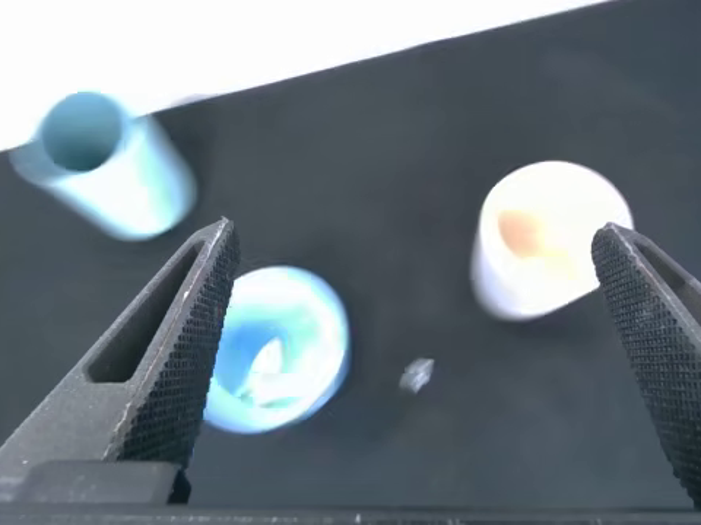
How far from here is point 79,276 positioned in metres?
0.388

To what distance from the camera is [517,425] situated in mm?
307

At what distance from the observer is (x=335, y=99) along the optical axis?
420 mm

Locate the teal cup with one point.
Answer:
[100,161]

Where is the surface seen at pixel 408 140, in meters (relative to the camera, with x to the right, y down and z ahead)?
(0.049, -0.103, 0.398)

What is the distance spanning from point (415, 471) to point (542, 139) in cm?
28.0

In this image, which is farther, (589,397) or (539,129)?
(539,129)

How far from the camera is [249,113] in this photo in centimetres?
42.3

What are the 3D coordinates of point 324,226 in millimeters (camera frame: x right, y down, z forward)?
(-19, -28, 374)

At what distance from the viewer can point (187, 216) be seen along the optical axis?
38.8 cm

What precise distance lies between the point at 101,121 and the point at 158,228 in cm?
8.5

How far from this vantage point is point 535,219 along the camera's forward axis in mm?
282

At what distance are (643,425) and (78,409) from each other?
33.5 centimetres

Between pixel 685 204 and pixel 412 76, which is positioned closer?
pixel 685 204

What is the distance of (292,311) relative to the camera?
0.269 m

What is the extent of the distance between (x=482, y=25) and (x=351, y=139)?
17.7 cm

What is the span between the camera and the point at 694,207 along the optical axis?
352 millimetres
